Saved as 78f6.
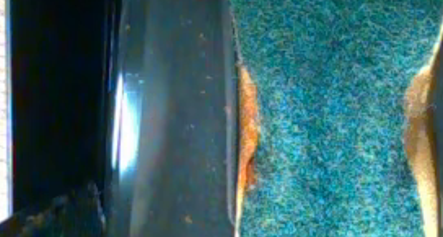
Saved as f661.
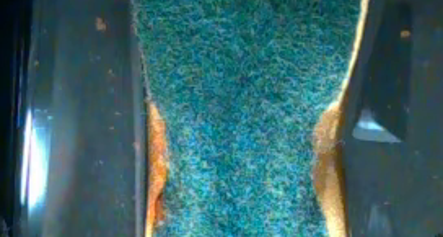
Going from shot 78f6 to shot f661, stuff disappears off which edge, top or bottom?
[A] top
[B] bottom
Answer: B
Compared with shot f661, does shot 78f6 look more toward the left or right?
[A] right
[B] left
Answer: B
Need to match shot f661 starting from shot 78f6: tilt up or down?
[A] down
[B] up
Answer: B
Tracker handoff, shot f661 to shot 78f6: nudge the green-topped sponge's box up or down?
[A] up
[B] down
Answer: A
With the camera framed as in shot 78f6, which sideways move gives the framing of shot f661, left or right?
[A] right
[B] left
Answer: A
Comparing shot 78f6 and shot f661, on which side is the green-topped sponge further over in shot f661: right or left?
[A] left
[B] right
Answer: A
